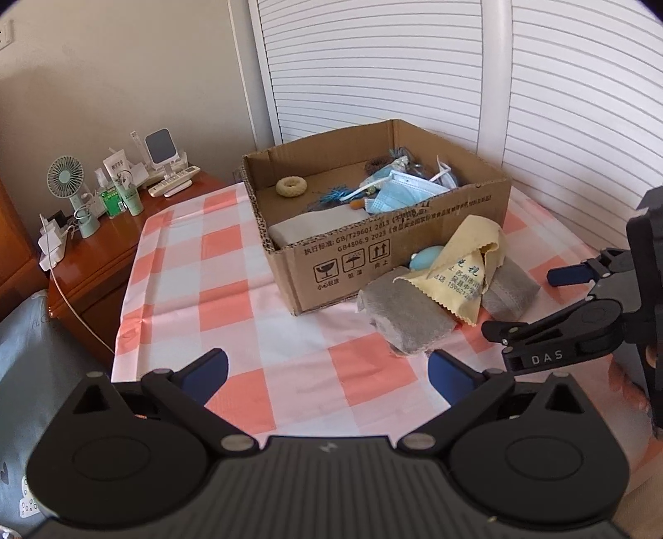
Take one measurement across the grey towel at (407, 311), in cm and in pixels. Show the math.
Real size ≈ 4.8 cm
Edges: (382, 335), (425, 295)
Size in the image = sqrt((425 - 382)^2 + (335 - 295)^2) = 59 px
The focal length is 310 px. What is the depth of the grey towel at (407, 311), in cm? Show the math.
Depth = focal length * real size / size in the image = 310 * 4.8 / 59 = 25.2 cm
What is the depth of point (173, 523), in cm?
3.4
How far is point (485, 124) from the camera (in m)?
0.422
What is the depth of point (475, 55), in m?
0.383
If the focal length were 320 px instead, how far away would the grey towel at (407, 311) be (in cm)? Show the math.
Depth = focal length * real size / size in the image = 320 * 4.8 / 59 = 26.0 cm
